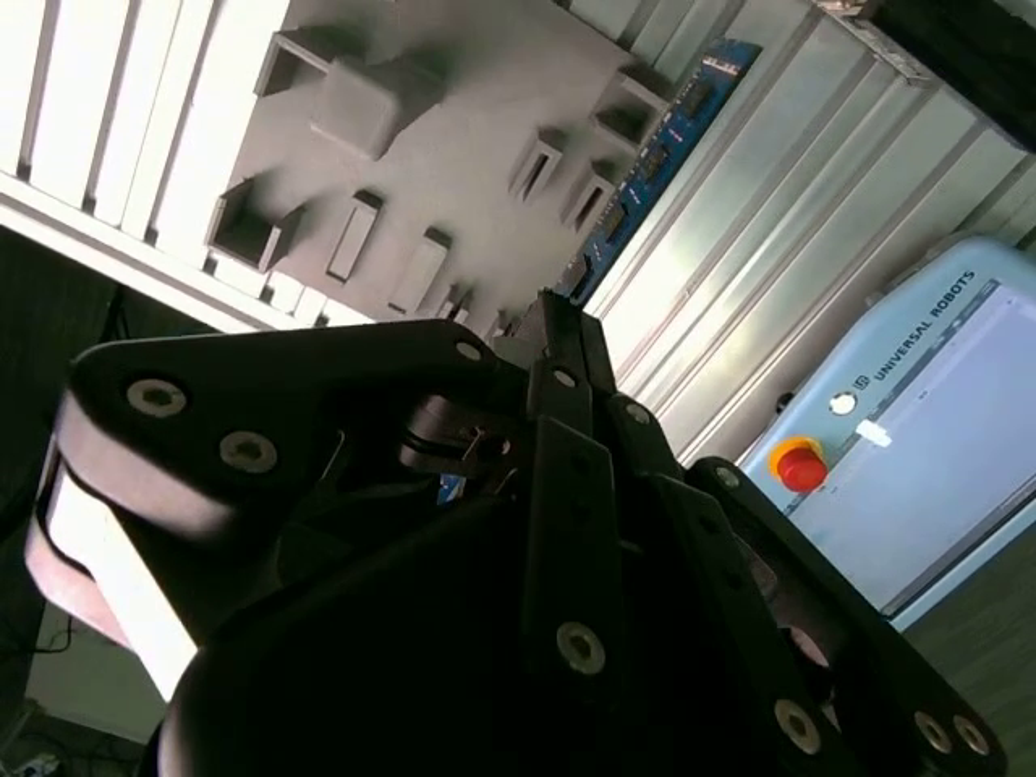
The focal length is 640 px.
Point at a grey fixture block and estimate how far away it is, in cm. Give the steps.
Location: (365, 203)
Opposite edges: (340, 279), (370, 193)
Span in pixels = sqrt((370 - 340)^2 + (279 - 193)^2) = 91 px
Physical span: about 5.7 cm
Depth = focal length * physical span / span in pixels = 640 * 5.7 / 91 = 40.1 cm
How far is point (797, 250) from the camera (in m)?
0.401
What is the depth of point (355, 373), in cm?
9.7
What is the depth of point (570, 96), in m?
0.355
